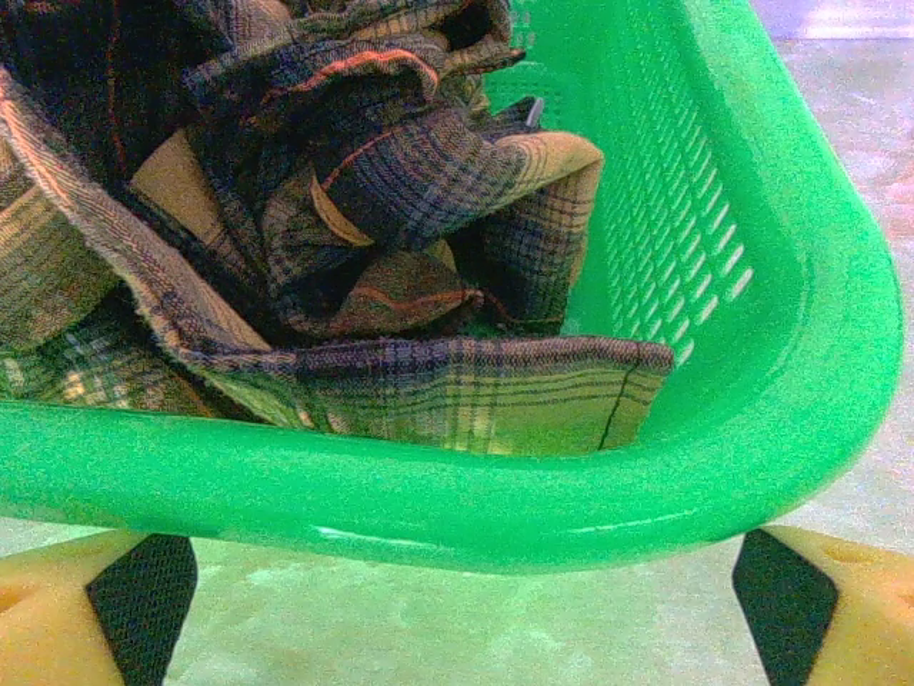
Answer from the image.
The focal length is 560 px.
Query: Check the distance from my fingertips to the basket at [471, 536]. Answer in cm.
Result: ~2.4 centimeters
